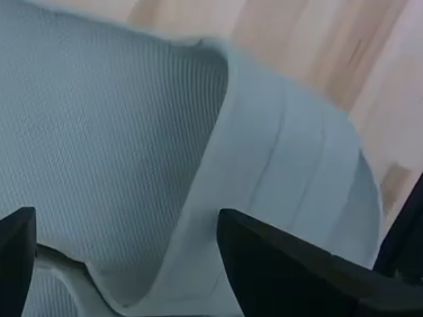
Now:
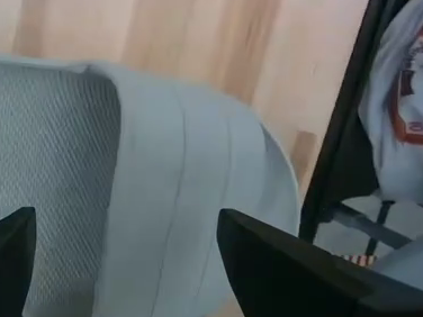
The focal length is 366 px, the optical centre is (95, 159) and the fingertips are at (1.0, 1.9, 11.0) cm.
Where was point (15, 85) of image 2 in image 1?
[130, 46]
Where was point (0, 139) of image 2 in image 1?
[107, 91]
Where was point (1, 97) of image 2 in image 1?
[115, 55]
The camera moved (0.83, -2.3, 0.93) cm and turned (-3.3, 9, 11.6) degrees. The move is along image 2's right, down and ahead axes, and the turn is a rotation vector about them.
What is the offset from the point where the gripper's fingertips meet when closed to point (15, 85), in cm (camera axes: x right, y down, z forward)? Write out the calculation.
In image 1: (130, 46)
Lens distortion: small
Without the rotation = (130, 46) rotated by (3.3, -9, -11.6) degrees = (47, 23)
Shift in y = 23 - 85 = -62 px
Pixels from centre = 23 - 159 = -136 px
Depth = (focal length * move down - pixels from centre * move ahead) / shift = (366 * (-2.3) - (-136) * 0.93) / (-62) = (-841.8 - (-126.48)) / (-62) = -715.32 / (-62) = 11.5 cm
Right of the camera = (x - centre x) * depth / focal length = (15 - 95) * 11.5 / 366 = -2.5 cm
Down from the camera = (y - centre y) * depth / focal length = (85 - 159) * 11.5 / 366 = -2.3 cm
Offset = (right, down, depth) - fingertips = (-2.5, -2.3, 11.5) - (1.0, 1.9, 11.0) = (-3.5, -4.2, 0.5) cm
Would the fingertips close on that exact spot? no
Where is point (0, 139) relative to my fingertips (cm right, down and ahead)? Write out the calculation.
In image 1: (107, 91)
Lens distortion: small
Without the rotation = (107, 91) rotated by (3.3, -9, -11.6) degrees = (33, 73)
Shift in y = 73 - 139 = -66 px
Pixels from centre = 73 - 159 = -86 px
Depth = (focal length * move down - pixels from centre * move ahead) / shift = (366 * (-2.3) - (-86) * 0.93) / (-66) = (-841.8 - (-79.98)) / (-66) = -761.82 / (-66) = 11.5 cm
Right of the camera = (x - centre x) * depth / focal length = (0 - 95) * 11.5 / 366 = -3.0 cm
Down from the camera = (y - centre y) * depth / focal length = (139 - 159) * 11.5 / 366 = -0.6 cm
Offset = (right, down, depth) - fingertips = (-3.0, -0.6, 11.5) - (1.0, 1.9, 11.0) = (-4.0, -2.5, 0.5) cm
Would the fingertips close on that exact spot? no
